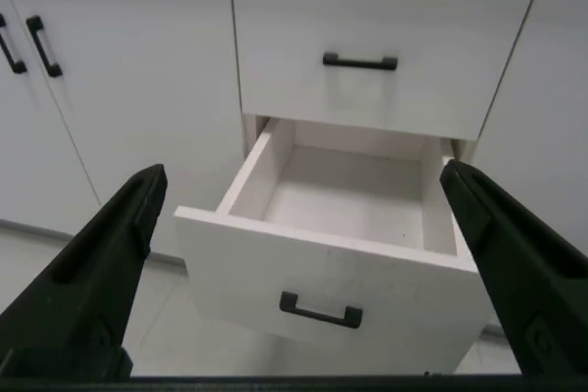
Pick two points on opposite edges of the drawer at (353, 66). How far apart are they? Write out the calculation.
True size ≈ 36.8 cm
Edge pixels: (240, 66), (504, 66)
Apparent size = 504 - 240 = 264 px
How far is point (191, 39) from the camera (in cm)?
55.4
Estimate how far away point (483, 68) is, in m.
0.483
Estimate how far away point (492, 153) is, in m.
0.553
